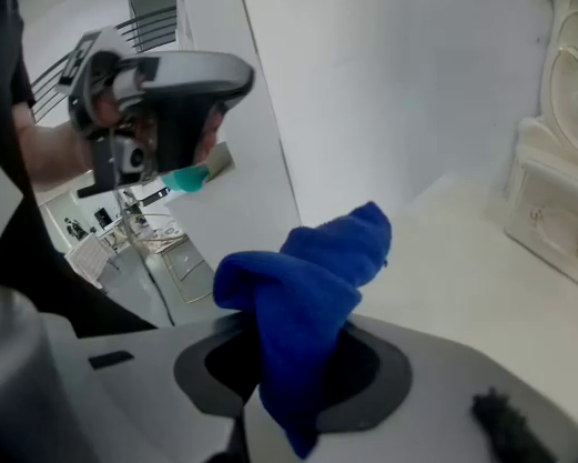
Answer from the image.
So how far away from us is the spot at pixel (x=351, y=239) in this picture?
From the viewpoint of this photo, the spot at pixel (x=351, y=239) is 7.5 centimeters away.
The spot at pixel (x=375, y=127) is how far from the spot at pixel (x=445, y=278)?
The vector from the spot at pixel (x=445, y=278) to the spot at pixel (x=375, y=127) has a length of 37.1 centimeters.
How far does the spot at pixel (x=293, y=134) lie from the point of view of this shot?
Relative to the camera, the spot at pixel (x=293, y=134) sits at a depth of 64.6 centimeters.
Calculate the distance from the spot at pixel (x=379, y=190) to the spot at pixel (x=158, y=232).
The distance separating the spot at pixel (x=379, y=190) and the spot at pixel (x=158, y=232) is roughly 141.3 centimeters.
